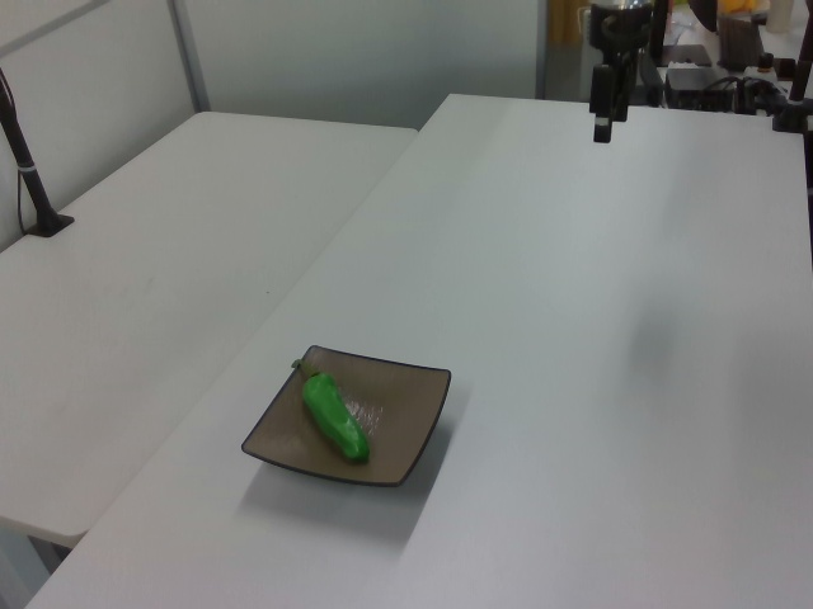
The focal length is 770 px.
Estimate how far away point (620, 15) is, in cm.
95.4
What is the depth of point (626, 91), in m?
1.07
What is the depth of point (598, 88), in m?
0.97
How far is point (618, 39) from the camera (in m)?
0.97
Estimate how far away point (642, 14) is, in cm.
95.5
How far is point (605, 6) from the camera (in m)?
0.96
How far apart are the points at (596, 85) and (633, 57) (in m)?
0.12
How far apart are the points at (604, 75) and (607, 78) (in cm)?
0.6
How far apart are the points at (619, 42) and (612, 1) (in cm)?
5.1
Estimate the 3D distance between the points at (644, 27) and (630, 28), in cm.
2.2
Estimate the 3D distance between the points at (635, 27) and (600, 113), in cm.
11.0
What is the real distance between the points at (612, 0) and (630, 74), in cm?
12.1
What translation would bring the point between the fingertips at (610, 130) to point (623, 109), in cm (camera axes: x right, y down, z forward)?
2.4, -3.4, 2.3
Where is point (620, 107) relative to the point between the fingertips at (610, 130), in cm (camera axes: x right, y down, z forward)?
2.0, -3.7, 2.2
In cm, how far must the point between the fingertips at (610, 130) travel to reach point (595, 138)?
5.0
